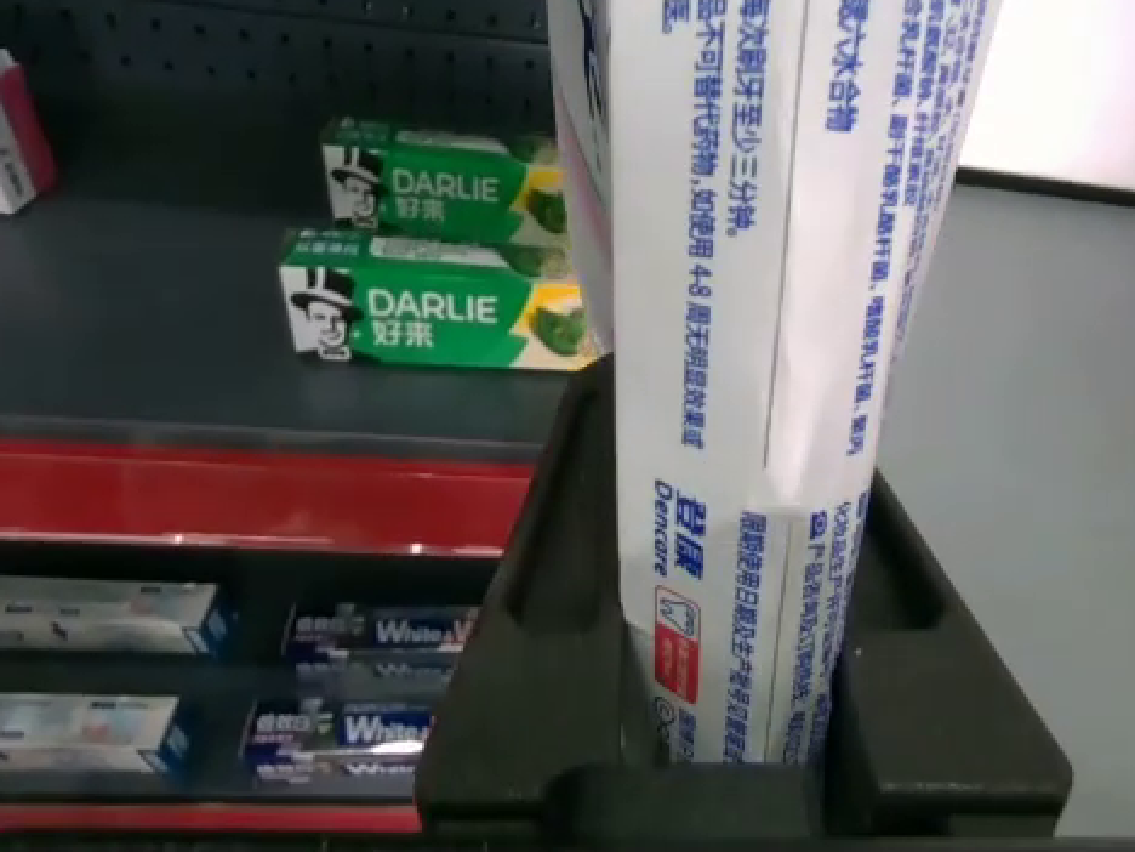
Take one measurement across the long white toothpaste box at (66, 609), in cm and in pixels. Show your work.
True size ≈ 5.7 cm
Opposite edges: (65, 650), (67, 579)
Size in the image = √((67 − 65)² + (650 − 579)²) = 71 px
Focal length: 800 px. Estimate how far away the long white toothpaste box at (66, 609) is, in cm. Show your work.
Distance = focal length × true size ÷ size in the image = 800 × 5.7 ÷ 71 = 64.2 cm
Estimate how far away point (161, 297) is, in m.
0.367
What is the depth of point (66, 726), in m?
0.571
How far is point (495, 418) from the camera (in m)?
0.338
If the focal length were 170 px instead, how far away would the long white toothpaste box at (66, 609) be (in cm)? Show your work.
Distance = focal length × true size ÷ size in the image = 170 × 5.7 ÷ 71 = 13.6 cm
